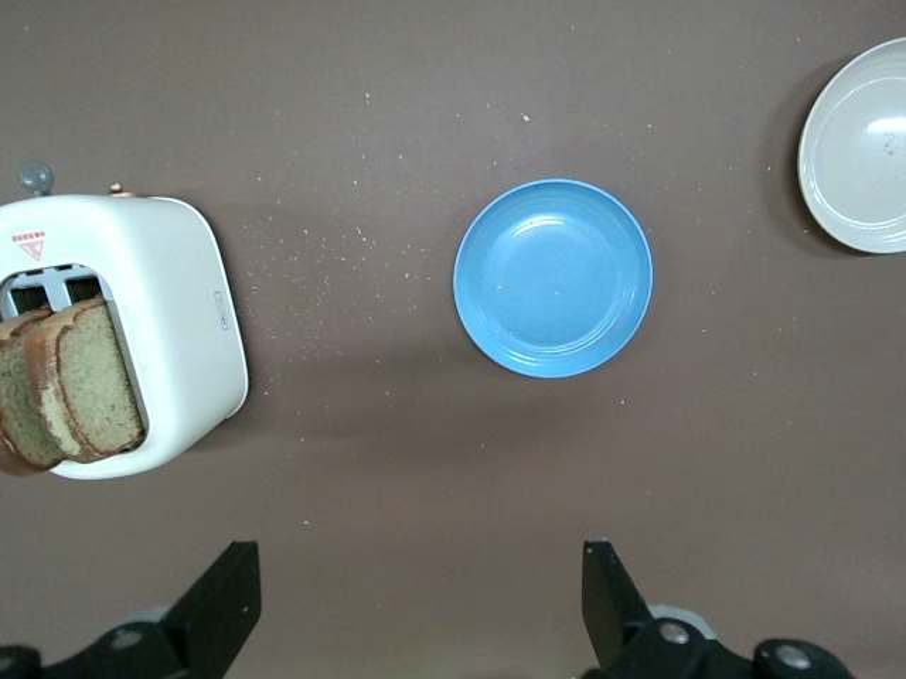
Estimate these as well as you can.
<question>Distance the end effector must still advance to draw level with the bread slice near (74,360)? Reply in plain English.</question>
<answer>Roughly 20 cm.</answer>
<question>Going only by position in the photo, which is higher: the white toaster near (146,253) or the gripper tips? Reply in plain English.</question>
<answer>The white toaster near (146,253) is higher in the photo.</answer>
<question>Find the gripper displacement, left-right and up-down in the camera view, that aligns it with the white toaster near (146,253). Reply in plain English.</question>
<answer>Move the gripper 23 cm left and 11 cm up.</answer>
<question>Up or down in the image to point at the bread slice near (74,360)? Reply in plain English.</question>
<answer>Head up to aim at the bread slice near (74,360).</answer>
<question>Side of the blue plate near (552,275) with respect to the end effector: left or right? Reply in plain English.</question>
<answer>I'm going with right.</answer>
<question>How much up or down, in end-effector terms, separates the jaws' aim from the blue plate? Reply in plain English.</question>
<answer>Just 10 cm up.</answer>
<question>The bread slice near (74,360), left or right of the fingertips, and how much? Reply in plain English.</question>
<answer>My estimate is 25 cm left.</answer>
